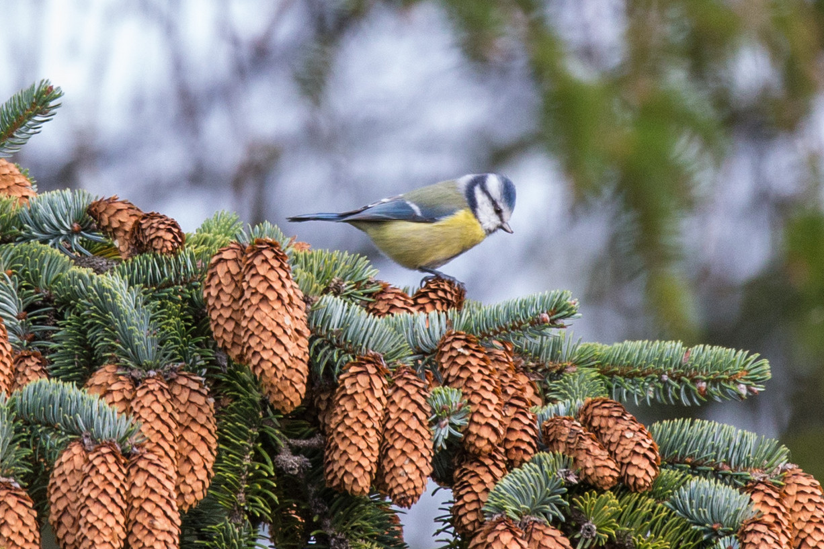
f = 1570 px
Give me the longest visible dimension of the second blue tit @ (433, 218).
11.0 centimetres.
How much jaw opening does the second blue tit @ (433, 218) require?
4.2 centimetres.
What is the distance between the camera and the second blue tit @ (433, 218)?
76.9 centimetres.
